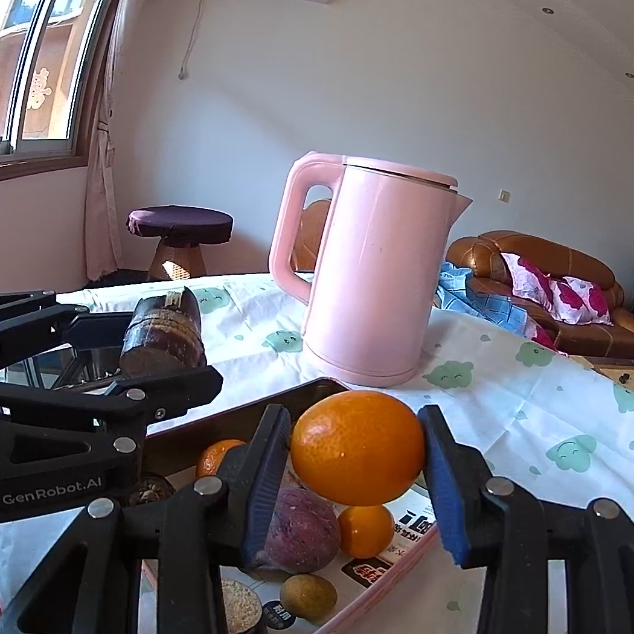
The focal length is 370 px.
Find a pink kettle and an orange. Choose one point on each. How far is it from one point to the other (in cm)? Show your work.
Pink kettle: pixel (368, 299), depth ≈ 37.1 cm
Orange: pixel (357, 444), depth ≈ 9.5 cm
Offset across the image ≈ 5.5 cm
Depth offset = 37.1 − 9.5 = 27.6 cm
Total distance = √(offset across the image² + depth offset²) = √(5.5² + 27.6²) = 28.1 cm
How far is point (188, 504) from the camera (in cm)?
6.4
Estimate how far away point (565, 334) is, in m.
2.119
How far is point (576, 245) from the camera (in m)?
3.039
